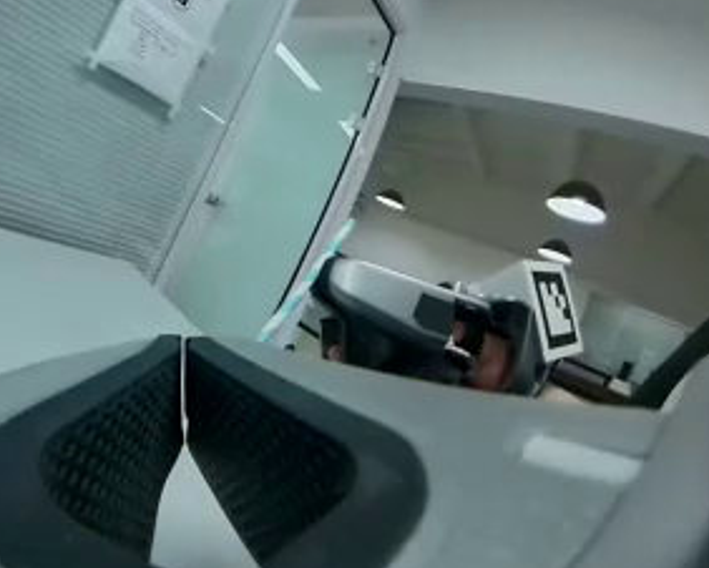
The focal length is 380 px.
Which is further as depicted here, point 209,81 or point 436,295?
point 209,81

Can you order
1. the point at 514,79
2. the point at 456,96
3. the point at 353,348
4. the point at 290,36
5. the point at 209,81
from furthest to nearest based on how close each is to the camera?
the point at 456,96 → the point at 514,79 → the point at 290,36 → the point at 209,81 → the point at 353,348

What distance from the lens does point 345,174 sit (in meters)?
2.101

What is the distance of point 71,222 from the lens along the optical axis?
860mm

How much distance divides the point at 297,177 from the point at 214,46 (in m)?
0.913

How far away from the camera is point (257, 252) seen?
1901 mm

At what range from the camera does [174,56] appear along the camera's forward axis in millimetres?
874

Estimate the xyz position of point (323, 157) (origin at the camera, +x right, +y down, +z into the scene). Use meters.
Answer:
(-0.138, -0.654, 1.970)

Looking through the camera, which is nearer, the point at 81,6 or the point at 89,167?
the point at 81,6

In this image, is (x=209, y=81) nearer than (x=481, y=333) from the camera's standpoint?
No

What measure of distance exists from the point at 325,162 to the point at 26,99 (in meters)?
1.562

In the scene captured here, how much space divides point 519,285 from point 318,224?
1930 millimetres

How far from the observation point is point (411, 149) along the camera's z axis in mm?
6615

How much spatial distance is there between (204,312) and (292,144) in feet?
3.195

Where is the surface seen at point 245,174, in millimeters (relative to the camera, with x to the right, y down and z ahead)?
(-447, -457, 1548)

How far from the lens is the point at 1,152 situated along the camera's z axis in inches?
23.42

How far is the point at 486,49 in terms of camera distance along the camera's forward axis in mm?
2052

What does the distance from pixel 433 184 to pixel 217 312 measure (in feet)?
19.183

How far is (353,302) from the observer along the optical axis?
0.224 m

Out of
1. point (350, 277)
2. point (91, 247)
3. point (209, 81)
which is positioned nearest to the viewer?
point (350, 277)

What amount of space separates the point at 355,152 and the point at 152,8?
1.455 meters

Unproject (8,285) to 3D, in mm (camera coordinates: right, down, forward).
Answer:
(-587, 48, 499)

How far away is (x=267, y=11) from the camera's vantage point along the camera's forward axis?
1118 millimetres
